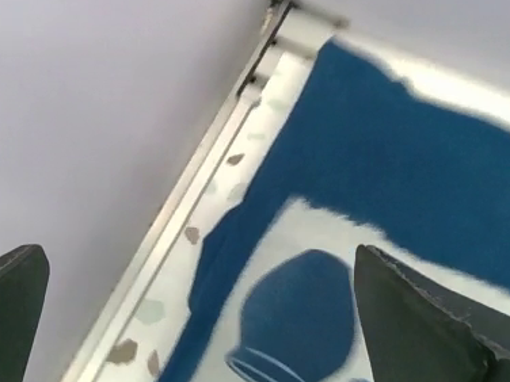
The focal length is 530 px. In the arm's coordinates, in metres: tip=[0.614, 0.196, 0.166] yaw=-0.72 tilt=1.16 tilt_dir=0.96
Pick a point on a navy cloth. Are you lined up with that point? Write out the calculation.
Navy cloth: at (491, 206)
Where the gripper would land if it went straight down: (273, 296)
Gap right in the image ≈ 0.117 m
Gap up in the image ≈ 0.044 m
Image right, in the arm's axes = (cos(yaw), sin(yaw)) = (cos(-0.72), sin(-0.72)) = (0.752, -0.659)
Image up, in the arm's axes = (-sin(yaw), cos(yaw)) = (0.659, 0.752)
Move = gap right × image right + gap up × image up = 0.117 × (0.752, -0.659) + 0.044 × (0.659, 0.752) = (0.117, -0.044) m
Target = tip + move = (0.614, 0.196) + (0.117, -0.044) = (0.731, 0.152) m
Distance to move = √(0.117² + (-0.044)²) = 0.125 m
Lined up (within 0.02 m)? 0.125 ≥ 0.02, so no
